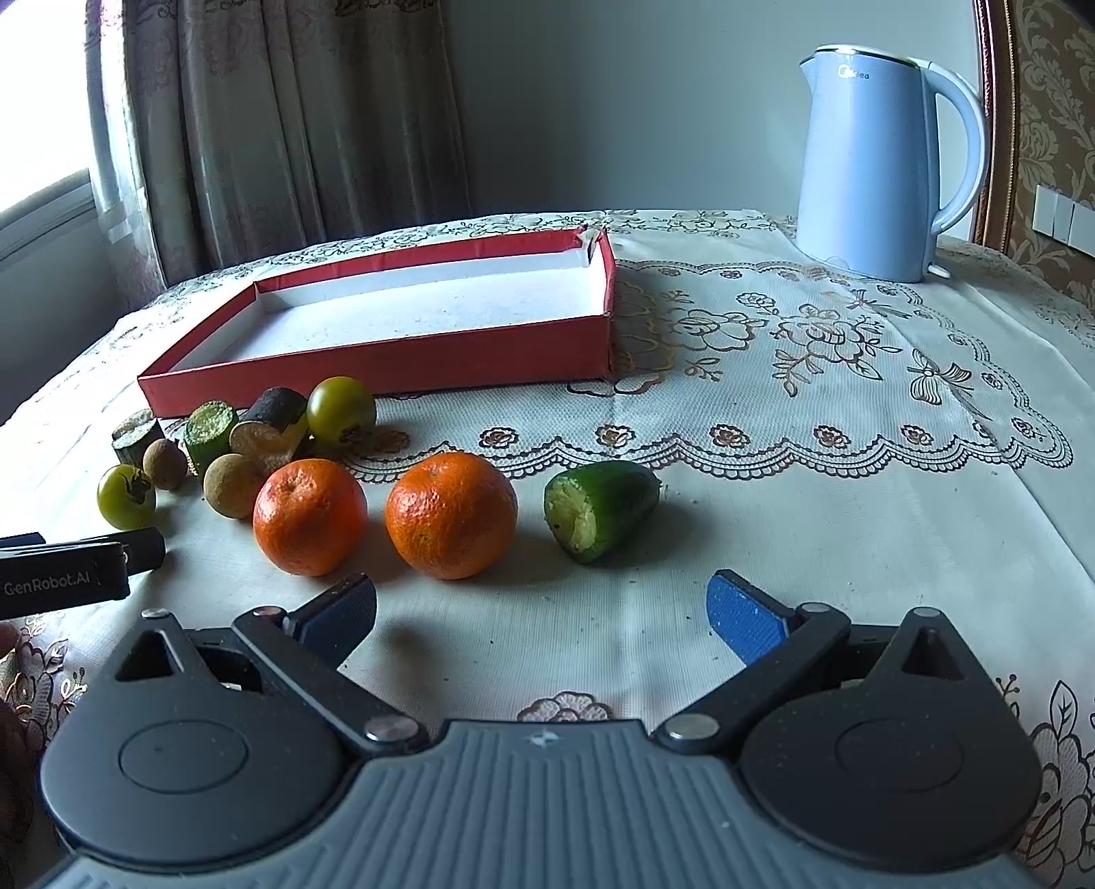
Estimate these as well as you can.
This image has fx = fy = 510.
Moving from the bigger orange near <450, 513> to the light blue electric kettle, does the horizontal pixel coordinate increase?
yes
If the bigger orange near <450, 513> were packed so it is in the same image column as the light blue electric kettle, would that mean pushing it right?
yes
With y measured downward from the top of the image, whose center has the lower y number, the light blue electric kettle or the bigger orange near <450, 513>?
the light blue electric kettle
